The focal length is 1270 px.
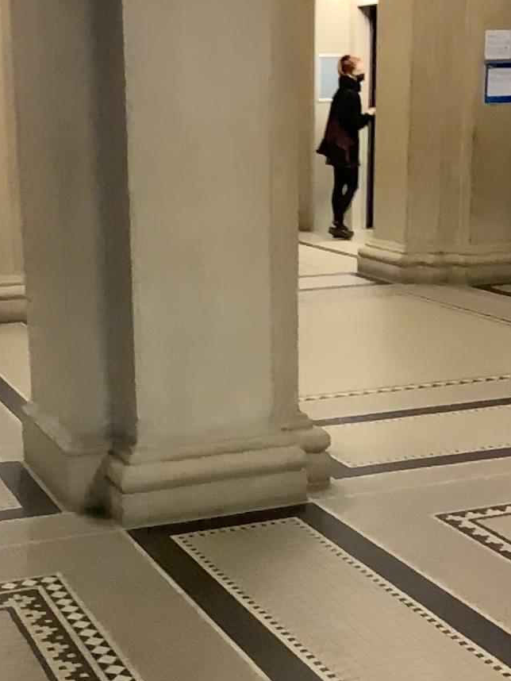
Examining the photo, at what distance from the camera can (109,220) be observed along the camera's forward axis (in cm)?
427

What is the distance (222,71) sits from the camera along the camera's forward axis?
14.1 feet

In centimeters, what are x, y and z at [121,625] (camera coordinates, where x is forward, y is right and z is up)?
(353, -38, -80)

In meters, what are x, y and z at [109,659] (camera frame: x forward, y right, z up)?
(3.30, -0.39, -0.85)

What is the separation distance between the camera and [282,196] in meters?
4.61

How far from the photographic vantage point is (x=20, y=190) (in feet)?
15.0

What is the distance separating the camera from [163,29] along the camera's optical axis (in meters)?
4.17

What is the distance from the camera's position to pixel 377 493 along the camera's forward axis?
466 cm

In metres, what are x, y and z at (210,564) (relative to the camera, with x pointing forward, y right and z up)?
(3.99, -0.14, -0.71)

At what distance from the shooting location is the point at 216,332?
4.44 meters

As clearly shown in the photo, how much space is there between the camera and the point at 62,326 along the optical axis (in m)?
4.64

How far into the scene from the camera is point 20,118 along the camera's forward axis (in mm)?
4447
